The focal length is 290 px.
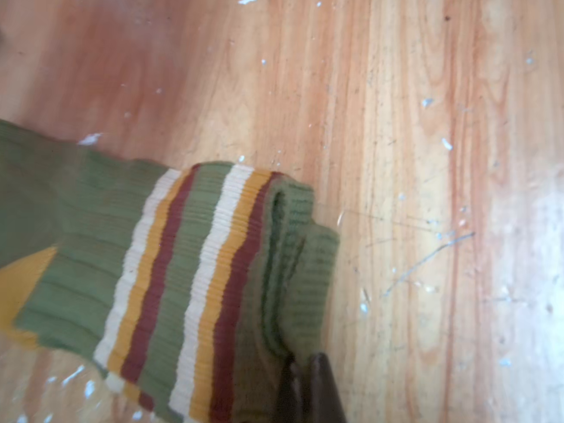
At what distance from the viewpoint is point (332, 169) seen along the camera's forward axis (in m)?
0.123

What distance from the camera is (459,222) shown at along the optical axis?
0.098m

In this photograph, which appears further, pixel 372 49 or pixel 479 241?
pixel 372 49

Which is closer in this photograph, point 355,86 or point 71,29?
point 355,86

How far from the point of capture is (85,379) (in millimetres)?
154

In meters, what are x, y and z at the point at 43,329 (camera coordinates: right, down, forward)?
(-0.122, 0.057, 0.160)

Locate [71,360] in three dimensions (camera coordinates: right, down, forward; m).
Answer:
(-0.108, 0.072, 0.161)

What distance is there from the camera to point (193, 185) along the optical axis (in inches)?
5.68

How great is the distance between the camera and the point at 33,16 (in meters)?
0.296

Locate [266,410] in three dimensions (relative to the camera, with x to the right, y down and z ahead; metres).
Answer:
(-0.005, 0.067, 0.107)

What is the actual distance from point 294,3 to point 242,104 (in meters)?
0.060

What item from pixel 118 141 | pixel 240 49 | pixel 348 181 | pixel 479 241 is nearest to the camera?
pixel 479 241

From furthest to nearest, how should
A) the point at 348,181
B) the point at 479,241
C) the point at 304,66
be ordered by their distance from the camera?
the point at 304,66, the point at 348,181, the point at 479,241

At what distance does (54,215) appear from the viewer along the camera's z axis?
0.189 meters

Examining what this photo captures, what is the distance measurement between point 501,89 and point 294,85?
3.44 inches

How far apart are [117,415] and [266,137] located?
138 millimetres

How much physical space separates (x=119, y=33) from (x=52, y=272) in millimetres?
165

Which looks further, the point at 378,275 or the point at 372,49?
the point at 372,49

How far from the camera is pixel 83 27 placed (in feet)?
0.819

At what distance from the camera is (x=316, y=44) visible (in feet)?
0.470

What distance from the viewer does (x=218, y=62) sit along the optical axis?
17.0cm

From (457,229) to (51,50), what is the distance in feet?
1.101

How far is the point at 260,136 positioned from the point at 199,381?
0.102 m
